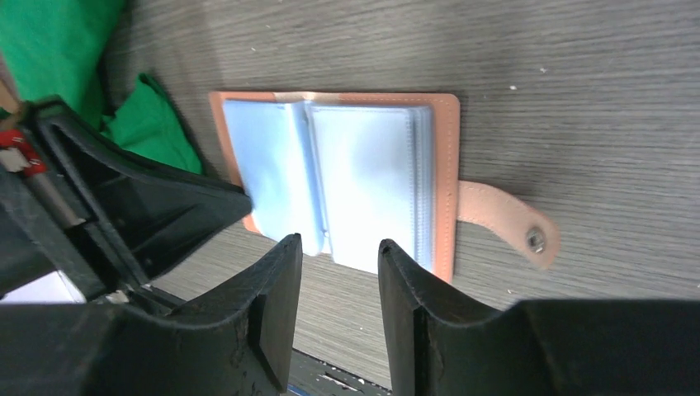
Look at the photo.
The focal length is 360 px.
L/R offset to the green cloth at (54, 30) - left 18.0 cm
